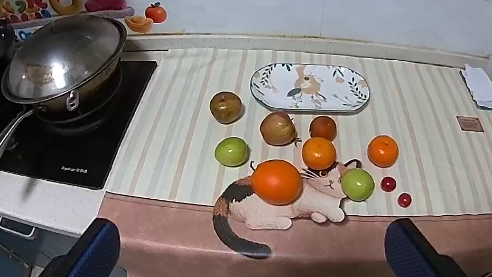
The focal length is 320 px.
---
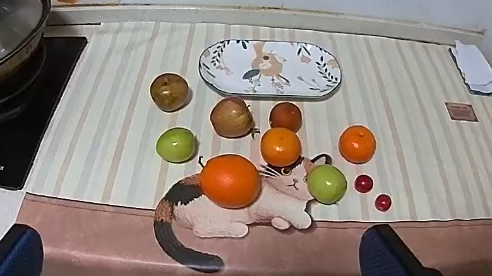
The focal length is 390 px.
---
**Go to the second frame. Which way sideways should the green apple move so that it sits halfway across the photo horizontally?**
Left.

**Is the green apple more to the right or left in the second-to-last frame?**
Right.

